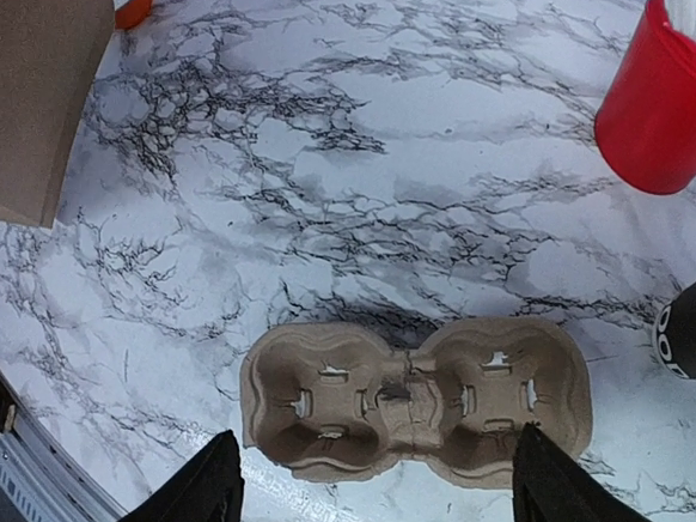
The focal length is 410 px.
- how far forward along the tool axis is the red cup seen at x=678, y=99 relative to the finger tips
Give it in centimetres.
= 15.5
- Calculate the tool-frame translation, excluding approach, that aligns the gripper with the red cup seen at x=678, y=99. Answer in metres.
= right 0.190 and up 0.083
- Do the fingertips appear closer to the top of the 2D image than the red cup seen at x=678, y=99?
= no
